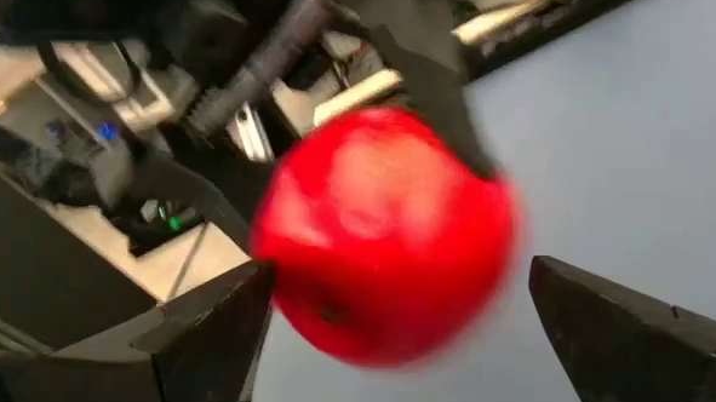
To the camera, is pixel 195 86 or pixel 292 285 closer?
pixel 292 285

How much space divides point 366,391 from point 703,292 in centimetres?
16.2

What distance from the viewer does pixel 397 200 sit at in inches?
4.06

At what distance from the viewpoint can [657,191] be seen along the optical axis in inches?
8.10

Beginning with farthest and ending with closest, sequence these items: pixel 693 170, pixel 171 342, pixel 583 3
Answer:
1. pixel 583 3
2. pixel 693 170
3. pixel 171 342

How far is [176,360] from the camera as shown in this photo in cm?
6.3

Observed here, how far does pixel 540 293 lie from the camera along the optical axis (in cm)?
10.0

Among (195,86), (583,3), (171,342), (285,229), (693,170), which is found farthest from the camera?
(583,3)

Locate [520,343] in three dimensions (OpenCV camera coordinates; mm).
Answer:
(78, 68, 186)

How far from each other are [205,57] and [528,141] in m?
0.24

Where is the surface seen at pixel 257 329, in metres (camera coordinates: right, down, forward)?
(-0.025, 0.032, 0.096)

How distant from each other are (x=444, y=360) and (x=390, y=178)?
5.30 inches

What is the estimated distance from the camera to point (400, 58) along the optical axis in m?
0.12

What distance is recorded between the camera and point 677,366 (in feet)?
0.20

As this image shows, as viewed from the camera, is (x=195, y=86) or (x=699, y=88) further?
(x=699, y=88)

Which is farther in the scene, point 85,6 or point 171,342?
point 85,6

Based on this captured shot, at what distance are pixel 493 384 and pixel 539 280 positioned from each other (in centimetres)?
10.2

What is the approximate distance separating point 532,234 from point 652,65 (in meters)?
0.17

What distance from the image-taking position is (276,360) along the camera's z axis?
263 millimetres

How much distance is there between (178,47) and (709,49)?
0.33 m

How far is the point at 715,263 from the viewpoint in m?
0.17

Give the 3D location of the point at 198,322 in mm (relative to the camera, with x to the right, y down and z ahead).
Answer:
(-28, 21, 68)

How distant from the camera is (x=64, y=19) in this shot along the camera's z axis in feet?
0.37
